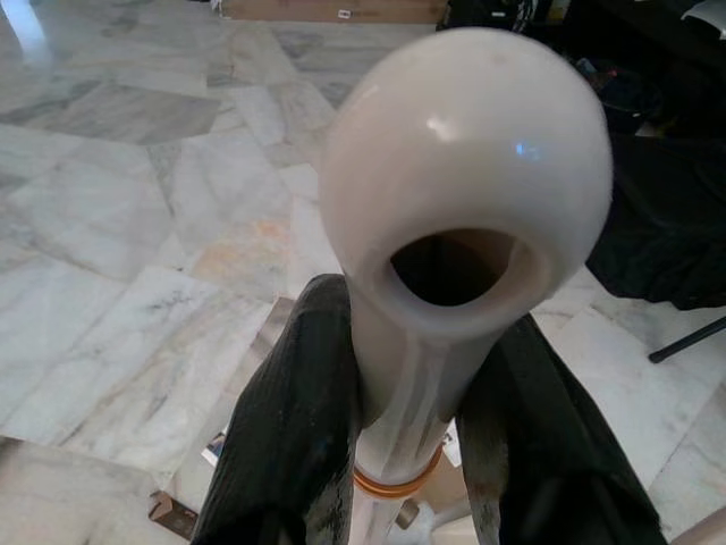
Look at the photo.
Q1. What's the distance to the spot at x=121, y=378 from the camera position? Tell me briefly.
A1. Roughly 847 mm.

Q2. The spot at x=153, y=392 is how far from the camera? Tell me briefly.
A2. That's 838 mm.

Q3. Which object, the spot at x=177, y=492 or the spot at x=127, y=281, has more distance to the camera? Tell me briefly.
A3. The spot at x=127, y=281 is farther.

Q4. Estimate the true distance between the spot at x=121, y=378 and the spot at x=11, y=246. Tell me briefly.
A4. My estimate is 437 mm.

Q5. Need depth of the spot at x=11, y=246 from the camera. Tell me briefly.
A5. Depth: 1002 mm.

